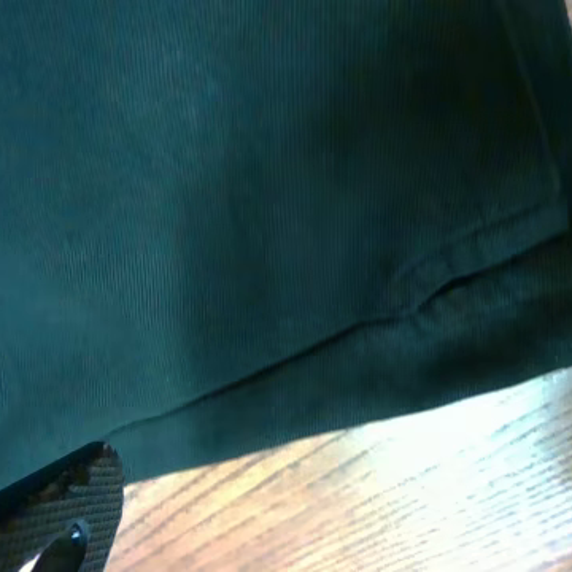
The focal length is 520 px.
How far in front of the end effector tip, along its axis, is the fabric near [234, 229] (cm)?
5.0 cm
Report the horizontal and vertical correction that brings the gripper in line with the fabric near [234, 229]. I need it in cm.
Left: 3.1 cm and up: 3.0 cm
